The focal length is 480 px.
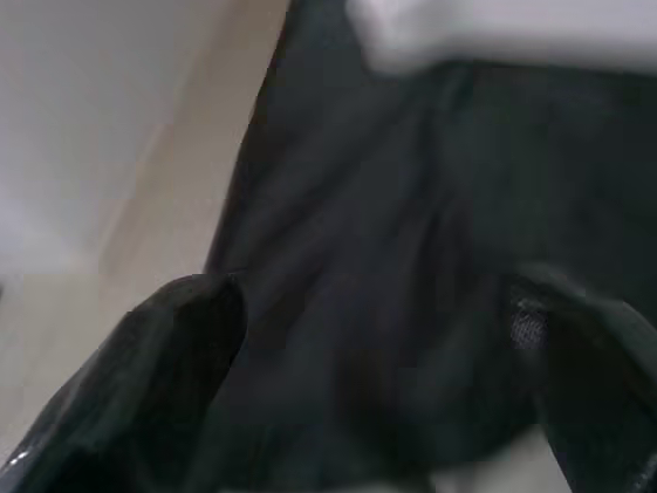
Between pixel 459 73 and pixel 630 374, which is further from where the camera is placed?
pixel 459 73

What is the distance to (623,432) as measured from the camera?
6.5 centimetres

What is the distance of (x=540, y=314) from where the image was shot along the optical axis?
0.278 feet

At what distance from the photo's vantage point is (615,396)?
0.067 meters

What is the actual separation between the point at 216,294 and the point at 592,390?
0.064 metres

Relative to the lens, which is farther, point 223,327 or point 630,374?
point 223,327

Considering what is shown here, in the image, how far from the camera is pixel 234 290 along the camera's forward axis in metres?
0.099

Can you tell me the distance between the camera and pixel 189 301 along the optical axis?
0.076 meters

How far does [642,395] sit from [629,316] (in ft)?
0.045

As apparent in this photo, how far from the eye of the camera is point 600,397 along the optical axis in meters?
0.070

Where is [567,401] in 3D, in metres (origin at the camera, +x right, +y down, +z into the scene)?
(0.040, 0.026, 0.078)

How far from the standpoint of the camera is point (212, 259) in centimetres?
21.2

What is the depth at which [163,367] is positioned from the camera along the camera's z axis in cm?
6.5

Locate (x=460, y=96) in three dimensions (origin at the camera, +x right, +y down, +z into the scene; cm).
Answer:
(5.7, -6.5, 20.8)

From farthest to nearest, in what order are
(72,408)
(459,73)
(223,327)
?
(459,73), (223,327), (72,408)

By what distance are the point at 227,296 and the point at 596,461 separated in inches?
2.65

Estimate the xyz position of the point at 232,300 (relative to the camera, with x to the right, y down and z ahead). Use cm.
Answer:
(-1.9, 1.1, 9.6)

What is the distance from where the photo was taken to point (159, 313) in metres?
0.071

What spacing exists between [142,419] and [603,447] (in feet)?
0.213

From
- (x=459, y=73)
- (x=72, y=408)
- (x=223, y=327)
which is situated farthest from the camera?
(x=459, y=73)

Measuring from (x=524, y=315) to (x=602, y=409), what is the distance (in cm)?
2.4

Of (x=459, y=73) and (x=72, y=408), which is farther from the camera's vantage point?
(x=459, y=73)

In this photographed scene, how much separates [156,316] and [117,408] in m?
0.015
